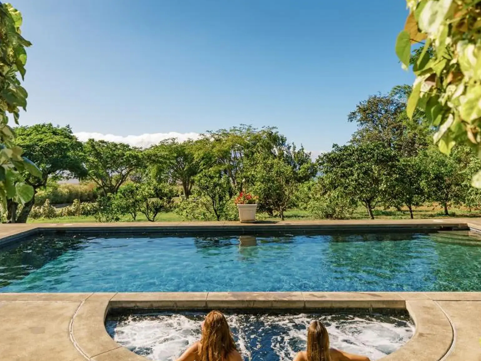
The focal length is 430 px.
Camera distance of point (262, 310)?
The camera depth at point (262, 310) is 14.7 feet.
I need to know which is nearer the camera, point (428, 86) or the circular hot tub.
Comparing point (428, 86) and the circular hot tub, the smaller distance from the camera belongs to point (428, 86).
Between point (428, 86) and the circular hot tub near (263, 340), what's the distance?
The real-world distance between point (428, 86) and the circular hot tub near (263, 340) is approximately 10.4 feet.
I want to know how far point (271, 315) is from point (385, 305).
The direct distance between point (271, 315) and point (385, 305) works out to 3.8 feet.
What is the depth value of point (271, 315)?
Along the camera's viewing axis, point (271, 315) is 14.8 feet out.
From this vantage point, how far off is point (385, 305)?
The distance from the camera to point (385, 305) comes out to 14.2 feet.
